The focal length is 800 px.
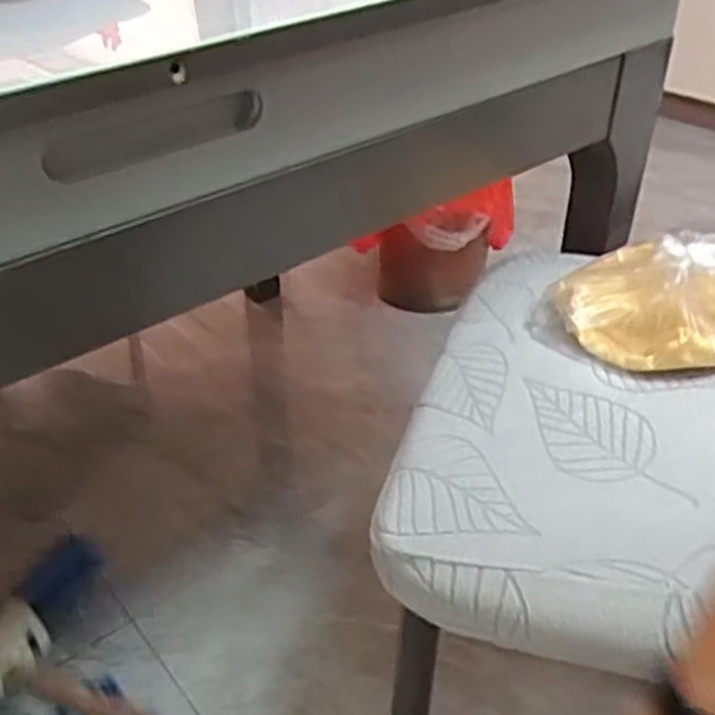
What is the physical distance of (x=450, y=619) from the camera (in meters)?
0.52

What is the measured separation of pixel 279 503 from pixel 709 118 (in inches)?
57.34

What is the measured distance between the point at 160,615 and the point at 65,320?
0.60m

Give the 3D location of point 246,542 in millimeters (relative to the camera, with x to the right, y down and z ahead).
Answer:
(-150, 249, 1062)

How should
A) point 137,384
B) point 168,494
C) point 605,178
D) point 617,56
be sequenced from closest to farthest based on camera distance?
point 617,56
point 605,178
point 168,494
point 137,384

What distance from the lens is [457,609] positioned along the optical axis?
20.02 inches

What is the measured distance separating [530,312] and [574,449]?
17.6cm

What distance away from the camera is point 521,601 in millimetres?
491

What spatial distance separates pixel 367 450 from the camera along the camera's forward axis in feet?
4.07

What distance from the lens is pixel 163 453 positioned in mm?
1212

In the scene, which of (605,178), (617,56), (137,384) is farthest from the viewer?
(137,384)

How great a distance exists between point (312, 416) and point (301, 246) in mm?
703

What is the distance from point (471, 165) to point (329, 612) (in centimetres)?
59.7

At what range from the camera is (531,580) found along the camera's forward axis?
49.4 cm

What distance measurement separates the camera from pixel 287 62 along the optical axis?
1.557ft

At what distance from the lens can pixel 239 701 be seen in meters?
0.90

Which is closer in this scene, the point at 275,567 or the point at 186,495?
the point at 275,567

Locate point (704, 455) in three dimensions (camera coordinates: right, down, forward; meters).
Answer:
(0.239, 0.068, 0.567)

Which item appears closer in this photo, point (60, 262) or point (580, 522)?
point (60, 262)

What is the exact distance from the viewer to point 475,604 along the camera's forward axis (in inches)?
19.77

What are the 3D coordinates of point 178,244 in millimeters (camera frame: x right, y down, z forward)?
(-117, -73, 515)

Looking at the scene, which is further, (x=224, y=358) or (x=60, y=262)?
(x=224, y=358)

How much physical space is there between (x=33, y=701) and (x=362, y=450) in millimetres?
614
